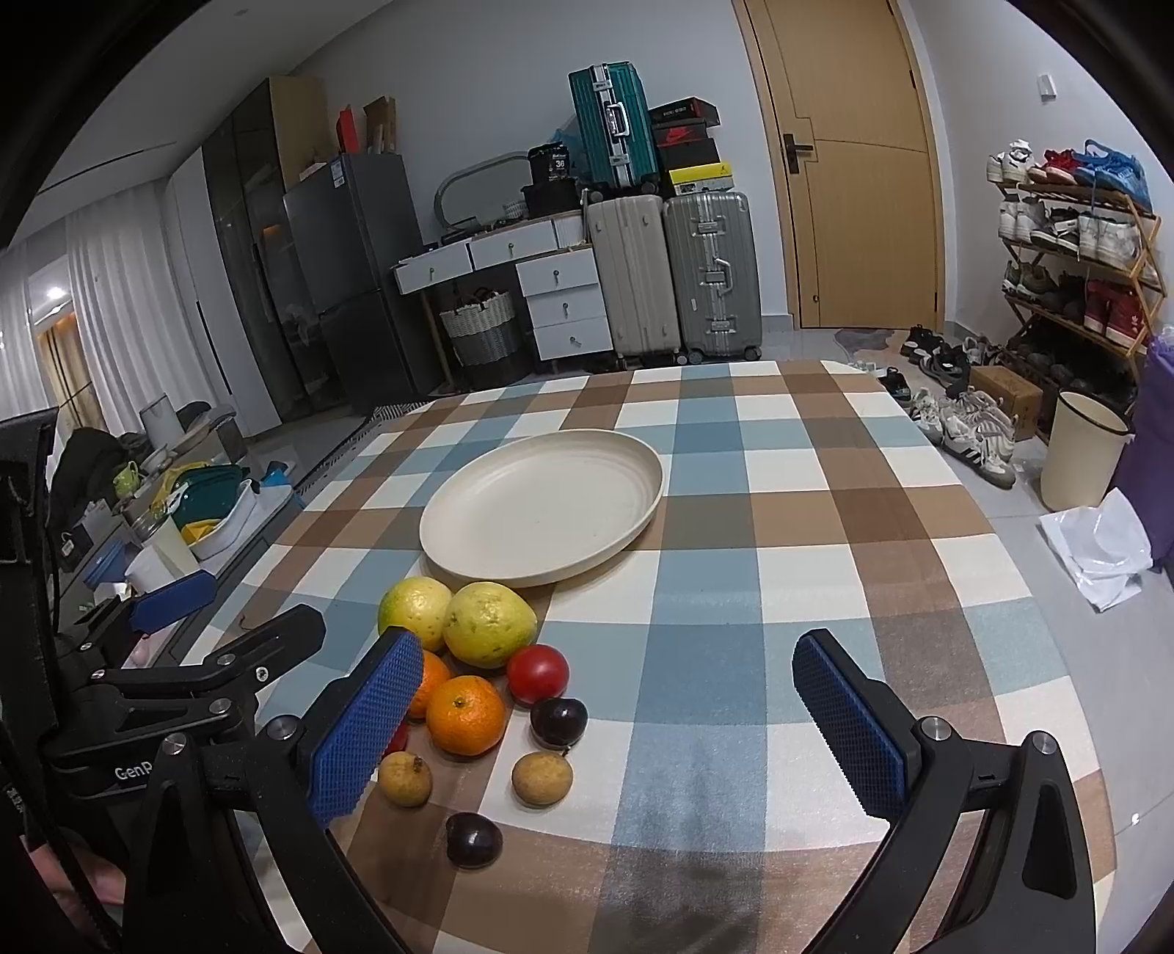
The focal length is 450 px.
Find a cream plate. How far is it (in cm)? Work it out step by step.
Position in the image: (484, 529)
Endpoints: (419, 533), (662, 487)
Apparent size = √((662 − 419)² + (533 − 487)²) = 247 px
Actual size ≈ 19.3 cm
Depth = focal length × actual size ÷ apparent size = 450 × 19.3 ÷ 247 = 35.2 cm
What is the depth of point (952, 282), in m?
1.820
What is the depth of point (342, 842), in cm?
15.6
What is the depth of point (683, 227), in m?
1.582
